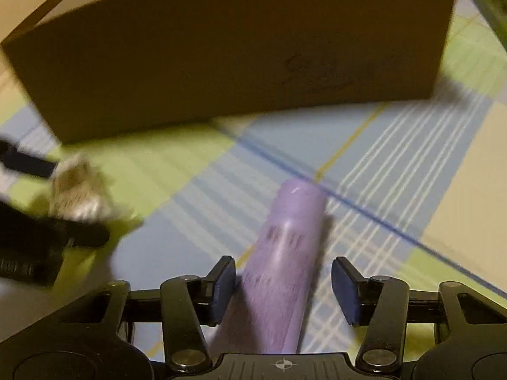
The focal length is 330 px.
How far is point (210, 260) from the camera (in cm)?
18.0
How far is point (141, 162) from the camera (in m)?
0.232
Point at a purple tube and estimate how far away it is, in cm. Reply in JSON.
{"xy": [263, 319], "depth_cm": 12.0}
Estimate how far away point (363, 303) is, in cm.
9.4
